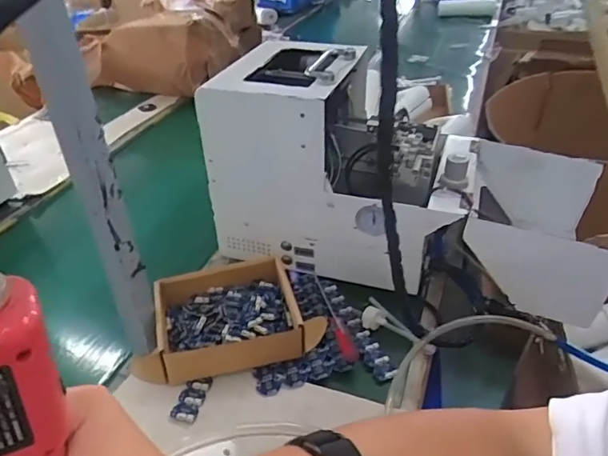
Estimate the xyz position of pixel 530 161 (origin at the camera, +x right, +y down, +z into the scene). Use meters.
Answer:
(0.343, -0.101, 0.769)

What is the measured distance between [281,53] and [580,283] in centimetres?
50.3

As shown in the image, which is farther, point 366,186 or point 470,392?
point 470,392

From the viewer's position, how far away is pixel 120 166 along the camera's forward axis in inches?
50.87

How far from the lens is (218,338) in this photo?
0.604 metres

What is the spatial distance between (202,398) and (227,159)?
29.8 cm

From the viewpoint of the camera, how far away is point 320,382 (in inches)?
23.00

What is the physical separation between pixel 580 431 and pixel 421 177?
39.9cm

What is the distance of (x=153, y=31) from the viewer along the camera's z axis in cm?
126.3

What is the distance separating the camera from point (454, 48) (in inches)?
75.71

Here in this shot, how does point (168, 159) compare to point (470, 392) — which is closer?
point (168, 159)

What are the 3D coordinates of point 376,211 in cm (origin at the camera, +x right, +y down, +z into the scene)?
(9.1, -2.1, 63.7)

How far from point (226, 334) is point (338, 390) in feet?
0.481

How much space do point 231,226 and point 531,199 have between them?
472mm

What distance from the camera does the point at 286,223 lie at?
697mm

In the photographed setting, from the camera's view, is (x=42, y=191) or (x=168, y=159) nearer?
(x=42, y=191)

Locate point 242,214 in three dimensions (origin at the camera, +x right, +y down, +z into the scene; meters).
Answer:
(-0.087, -0.018, 0.709)

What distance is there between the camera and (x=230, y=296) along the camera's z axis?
2.159ft

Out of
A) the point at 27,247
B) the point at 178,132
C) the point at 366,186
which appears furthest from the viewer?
the point at 178,132

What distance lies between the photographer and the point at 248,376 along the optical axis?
1.955 ft

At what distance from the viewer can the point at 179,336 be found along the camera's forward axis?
61.9 centimetres

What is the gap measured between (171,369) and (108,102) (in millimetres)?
1098

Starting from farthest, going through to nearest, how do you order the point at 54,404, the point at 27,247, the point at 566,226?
the point at 27,247 → the point at 566,226 → the point at 54,404
